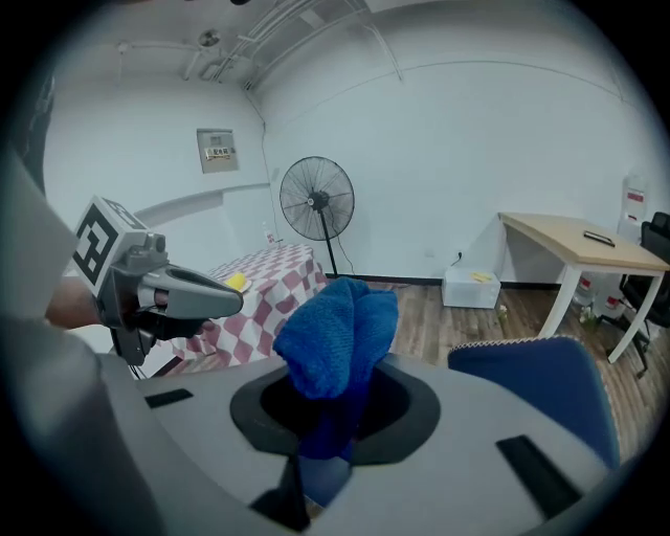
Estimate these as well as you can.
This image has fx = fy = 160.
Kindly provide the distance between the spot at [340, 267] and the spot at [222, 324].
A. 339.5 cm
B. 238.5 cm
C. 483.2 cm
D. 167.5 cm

D.

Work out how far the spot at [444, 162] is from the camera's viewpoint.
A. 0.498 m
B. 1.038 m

B.

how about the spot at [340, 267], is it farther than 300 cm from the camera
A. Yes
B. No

B.

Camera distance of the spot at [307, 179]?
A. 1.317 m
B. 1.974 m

A.

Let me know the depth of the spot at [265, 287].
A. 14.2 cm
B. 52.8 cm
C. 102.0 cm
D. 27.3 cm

B.

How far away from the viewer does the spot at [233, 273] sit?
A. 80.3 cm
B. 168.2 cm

A.

